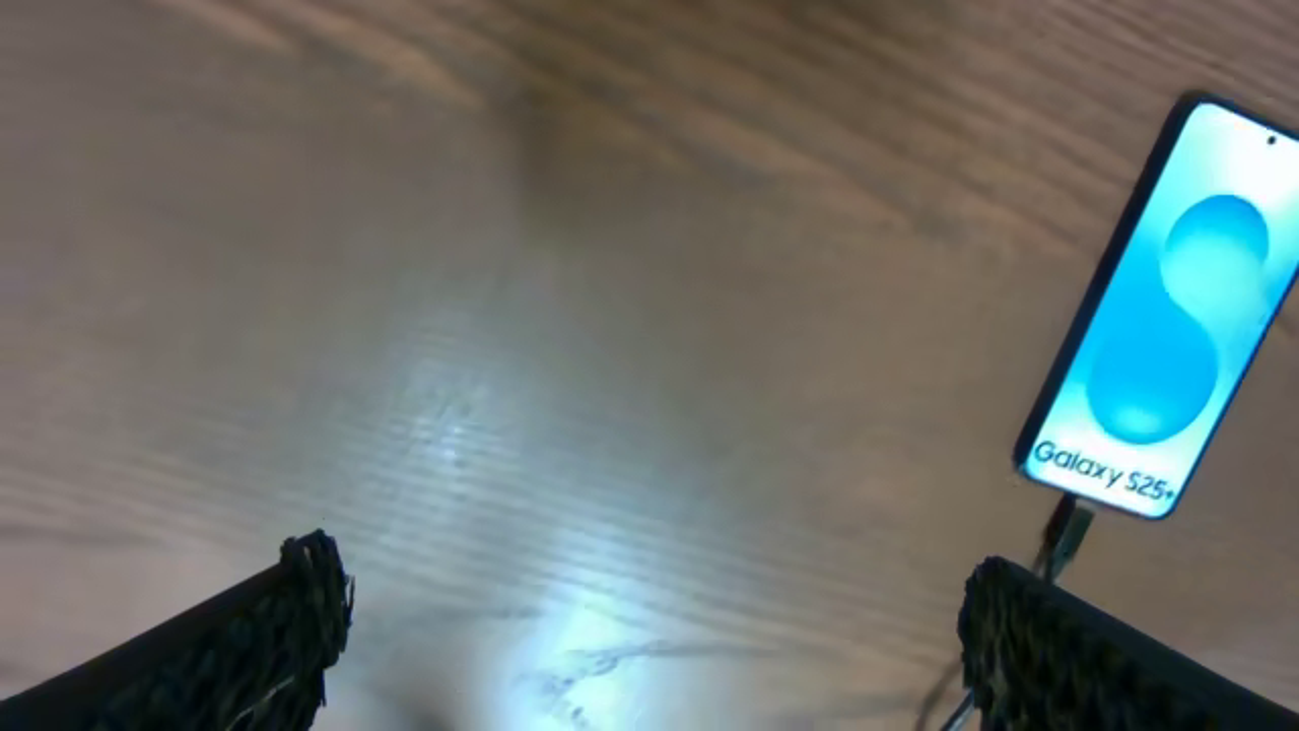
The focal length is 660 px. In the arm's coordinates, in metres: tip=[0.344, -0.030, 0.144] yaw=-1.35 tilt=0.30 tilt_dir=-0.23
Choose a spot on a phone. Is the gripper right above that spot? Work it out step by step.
Phone: pixel (1192, 277)
Spot straight below the gripper: (595, 380)
Offset right in the picture: about 0.232 m
Offset up in the picture: about 0.041 m
Picture right, in the arm's axes = (cos(yaw), sin(yaw)) = (cos(-1.35), sin(-1.35)) = (0.219, -0.976)
Picture up, in the arm's axes = (-sin(yaw), cos(yaw)) = (0.976, 0.219)
Move = offset right * picture right + offset up * picture up = 0.232 * (0.219, -0.976) + 0.041 * (0.976, 0.219) = (0.091, -0.217) m
Goal = tip + move = (0.344, -0.030) + (0.091, -0.217) = (0.435, -0.247) m
Length of the move = sqrt(0.091^2 + (-0.217)^2) = 0.235 m
Lined up (within 0.02 m)? 0.235 >= 0.02, so no
